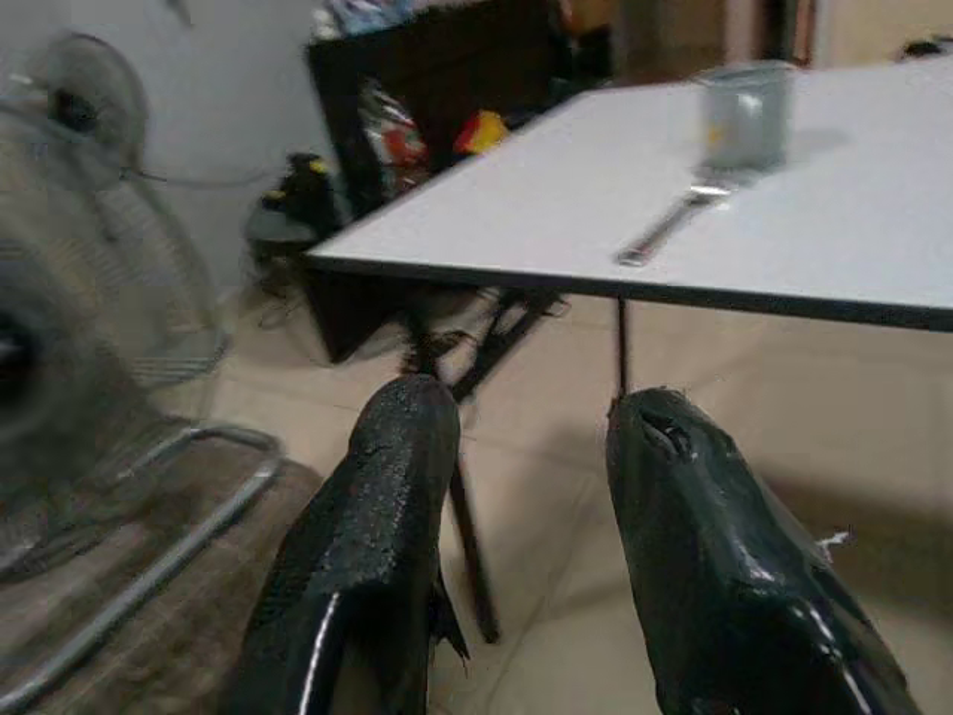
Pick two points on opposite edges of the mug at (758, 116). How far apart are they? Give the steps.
True size ≈ 7.2 cm
Edges: (705, 116), (788, 116)
Size in pixels = 788 − 705 = 83 px
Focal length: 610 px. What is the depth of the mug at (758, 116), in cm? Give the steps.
Depth = focal length × true size ÷ size in pixels = 610 × 7.2 ÷ 83 = 52.9 cm
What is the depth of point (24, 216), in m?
0.522
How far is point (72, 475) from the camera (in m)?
0.603
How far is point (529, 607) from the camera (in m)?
0.950
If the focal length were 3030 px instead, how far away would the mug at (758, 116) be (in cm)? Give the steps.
Depth = focal length × true size ÷ size in pixels = 3030 × 7.2 ÷ 83 = 262.8 cm
